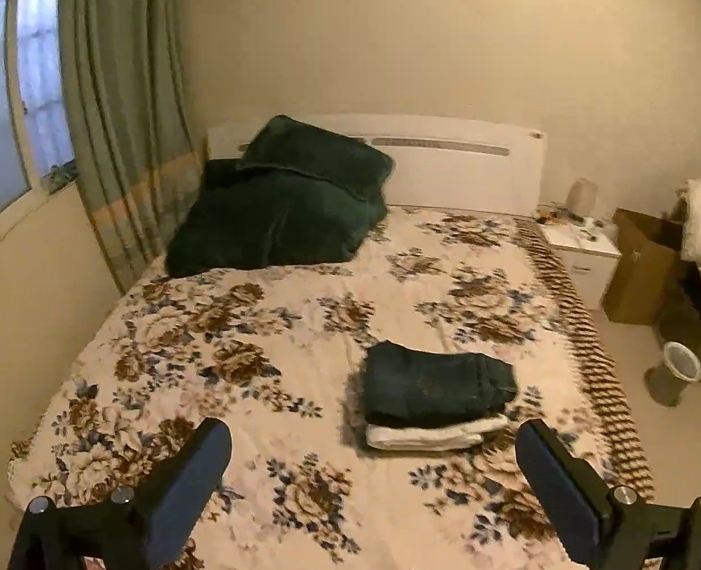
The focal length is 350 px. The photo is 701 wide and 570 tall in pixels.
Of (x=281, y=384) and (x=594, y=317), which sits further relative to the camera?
(x=594, y=317)

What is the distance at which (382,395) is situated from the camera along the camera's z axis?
67.3cm

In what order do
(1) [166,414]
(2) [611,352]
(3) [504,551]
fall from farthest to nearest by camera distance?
(2) [611,352] > (1) [166,414] > (3) [504,551]

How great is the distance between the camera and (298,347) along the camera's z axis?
0.98 meters

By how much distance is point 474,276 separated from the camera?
1244 mm

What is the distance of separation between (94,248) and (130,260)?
19.7cm

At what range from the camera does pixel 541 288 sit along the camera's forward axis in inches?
45.85

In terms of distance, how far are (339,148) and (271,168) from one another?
0.33m

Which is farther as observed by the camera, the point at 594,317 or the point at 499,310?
the point at 594,317

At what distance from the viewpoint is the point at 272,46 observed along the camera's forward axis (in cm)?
147.1

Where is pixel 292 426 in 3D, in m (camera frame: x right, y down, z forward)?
(-0.141, 0.332, 0.768)

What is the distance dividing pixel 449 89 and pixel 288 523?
6.071 ft

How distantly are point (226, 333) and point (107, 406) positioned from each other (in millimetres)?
452

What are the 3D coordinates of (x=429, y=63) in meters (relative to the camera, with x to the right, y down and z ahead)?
(0.369, -1.117, 1.449)

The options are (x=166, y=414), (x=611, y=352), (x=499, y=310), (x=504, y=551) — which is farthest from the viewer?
(x=611, y=352)

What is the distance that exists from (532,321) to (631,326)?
131.8cm

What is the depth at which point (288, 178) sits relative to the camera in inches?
55.78

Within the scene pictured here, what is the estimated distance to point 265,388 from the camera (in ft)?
2.83

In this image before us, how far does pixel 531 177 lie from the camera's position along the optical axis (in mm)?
1629

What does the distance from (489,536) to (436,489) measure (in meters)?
0.16

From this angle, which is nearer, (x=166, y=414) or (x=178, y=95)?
(x=166, y=414)

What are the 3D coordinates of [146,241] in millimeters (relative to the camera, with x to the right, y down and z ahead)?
(-996, -230, 1477)

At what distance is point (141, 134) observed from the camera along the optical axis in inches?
52.83
